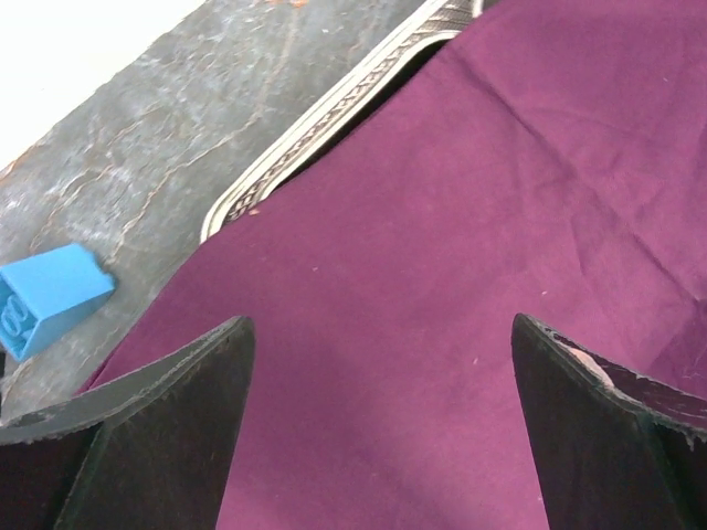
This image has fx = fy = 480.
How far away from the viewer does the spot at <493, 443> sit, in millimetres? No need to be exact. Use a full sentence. Measured from the camera, the spot at <493, 443> is 206 millimeters away.
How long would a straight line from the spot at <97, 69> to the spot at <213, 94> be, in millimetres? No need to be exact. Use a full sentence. Measured point to point, the spot at <97, 69> and the spot at <213, 94> are 66 millimeters apart.
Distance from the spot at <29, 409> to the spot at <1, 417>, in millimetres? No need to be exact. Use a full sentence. The spot at <1, 417> and the spot at <29, 409> sit about 13 millimeters from each other.
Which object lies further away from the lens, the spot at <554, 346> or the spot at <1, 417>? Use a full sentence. Depth comparison of the spot at <554, 346> and the spot at <1, 417>: the farther is the spot at <1, 417>.
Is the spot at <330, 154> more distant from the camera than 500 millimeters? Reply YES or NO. NO
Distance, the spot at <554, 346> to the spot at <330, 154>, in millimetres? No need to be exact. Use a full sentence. The Euclidean distance from the spot at <554, 346> to the spot at <330, 154> measures 153 millimeters.
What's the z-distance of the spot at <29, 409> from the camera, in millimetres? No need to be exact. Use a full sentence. The estimated depth of the spot at <29, 409> from the camera is 260 millimeters.
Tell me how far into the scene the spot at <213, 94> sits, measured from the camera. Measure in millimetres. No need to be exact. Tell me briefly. The spot at <213, 94> sits 285 millimeters from the camera.
